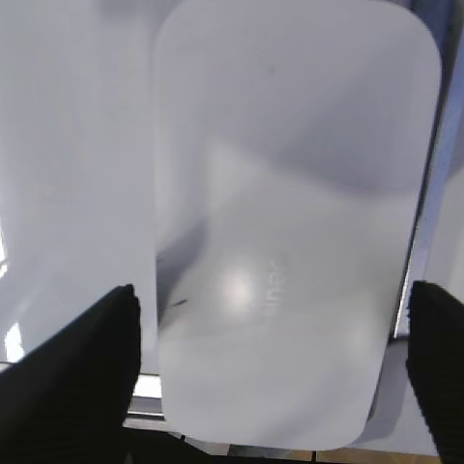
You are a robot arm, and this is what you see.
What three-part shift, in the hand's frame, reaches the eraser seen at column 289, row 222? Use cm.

right 0.4 / up 2.6 / back 0.0

